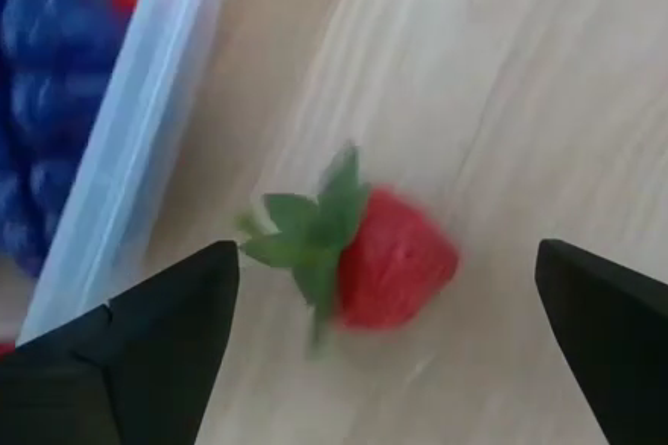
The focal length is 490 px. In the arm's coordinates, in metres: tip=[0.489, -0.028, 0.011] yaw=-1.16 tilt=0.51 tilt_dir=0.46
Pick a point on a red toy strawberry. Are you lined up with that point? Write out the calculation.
Red toy strawberry: pixel (387, 260)
Spot straight below the gripper: (392, 266)
Error right in the picture ~ -0.002 m
Error up in the picture ~ 0.001 m
Picture right, in the arm's axes = (cos(yaw), sin(yaw)) = (cos(-1.16), sin(-1.16)) = (0.399, -0.917)
Picture up, in the arm's axes = (-sin(yaw), cos(yaw)) = (0.917, 0.399)
Move = error right * picture right + error up * picture up = -0.002 * (0.399, -0.917) + 0.001 * (0.917, 0.399) = (0.000, 0.002) m
New position = tip + move = (0.489, -0.028) + (0.000, 0.002) = (0.489, -0.026) m
Distance to move = sqrt(0.000**2 + 0.002**2) = 0.002 m
Lined up (within 0.02 m)? 0.002 < 0.02, so yes
